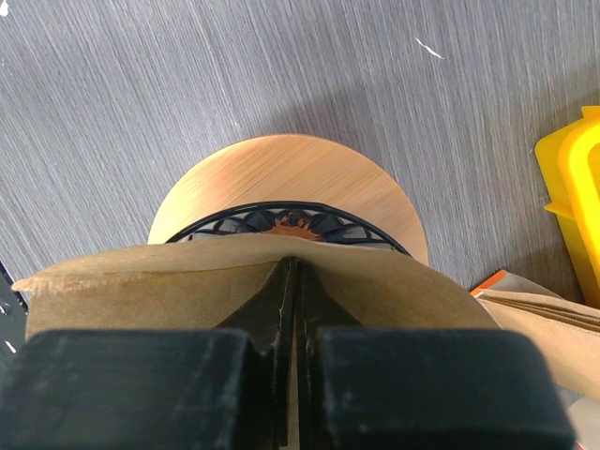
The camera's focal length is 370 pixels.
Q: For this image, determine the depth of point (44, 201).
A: Approximately 28.8 cm.
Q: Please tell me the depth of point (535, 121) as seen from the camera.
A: Approximately 27.5 cm.
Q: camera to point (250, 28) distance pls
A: Approximately 25.3 cm.
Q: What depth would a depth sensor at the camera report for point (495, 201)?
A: Approximately 29.4 cm.
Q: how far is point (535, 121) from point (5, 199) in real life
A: Approximately 41.6 cm.
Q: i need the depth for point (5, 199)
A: Approximately 28.7 cm.
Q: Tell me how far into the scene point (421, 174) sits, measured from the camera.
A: Approximately 28.7 cm.
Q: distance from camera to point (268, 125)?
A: Approximately 27.3 cm.
